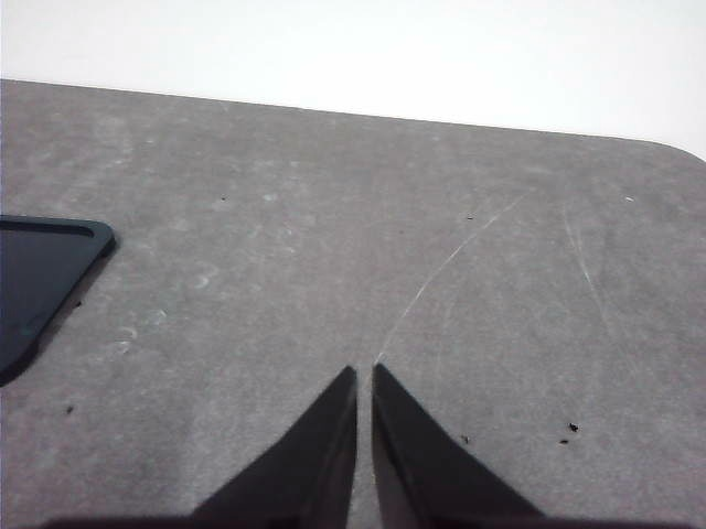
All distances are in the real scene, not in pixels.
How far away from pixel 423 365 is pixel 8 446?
0.693 feet

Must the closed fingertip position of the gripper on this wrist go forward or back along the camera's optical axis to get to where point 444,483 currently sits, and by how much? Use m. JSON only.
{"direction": "back", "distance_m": 0.050}

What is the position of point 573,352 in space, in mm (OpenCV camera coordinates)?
(137, 58, 324)

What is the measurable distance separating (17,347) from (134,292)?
74 millimetres

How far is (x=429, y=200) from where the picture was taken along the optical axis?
494 millimetres

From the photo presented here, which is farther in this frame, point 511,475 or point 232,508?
point 511,475

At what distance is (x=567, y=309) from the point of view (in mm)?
364

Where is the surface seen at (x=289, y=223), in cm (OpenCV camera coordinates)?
(-6.2, -3.4, 42.4)

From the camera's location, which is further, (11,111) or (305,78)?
(305,78)

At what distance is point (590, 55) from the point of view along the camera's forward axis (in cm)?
67.7

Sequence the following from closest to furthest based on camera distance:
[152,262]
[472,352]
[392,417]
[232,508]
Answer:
[232,508], [392,417], [472,352], [152,262]

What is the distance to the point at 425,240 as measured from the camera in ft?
1.39

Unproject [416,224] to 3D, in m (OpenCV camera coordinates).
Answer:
(0.049, -0.035, 0.448)

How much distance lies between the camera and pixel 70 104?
60.3 cm

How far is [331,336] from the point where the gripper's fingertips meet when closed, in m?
0.19

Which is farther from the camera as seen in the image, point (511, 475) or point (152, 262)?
point (152, 262)

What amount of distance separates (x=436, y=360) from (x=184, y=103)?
526mm

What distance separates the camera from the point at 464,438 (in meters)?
0.26

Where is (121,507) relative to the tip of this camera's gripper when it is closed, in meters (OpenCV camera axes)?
(-0.101, 0.073, 0.085)

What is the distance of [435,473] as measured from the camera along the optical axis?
75 millimetres

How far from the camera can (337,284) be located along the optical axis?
356 mm

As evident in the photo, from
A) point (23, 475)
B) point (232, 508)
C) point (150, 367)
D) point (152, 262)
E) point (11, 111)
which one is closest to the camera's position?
point (232, 508)

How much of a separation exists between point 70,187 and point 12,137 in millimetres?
139

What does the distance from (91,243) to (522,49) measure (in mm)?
583

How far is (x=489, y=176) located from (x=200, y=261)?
34.4 cm

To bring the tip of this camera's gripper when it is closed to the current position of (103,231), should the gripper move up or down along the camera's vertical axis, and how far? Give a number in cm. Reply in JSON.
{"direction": "up", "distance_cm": 5.2}

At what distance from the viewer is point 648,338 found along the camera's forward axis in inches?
13.60
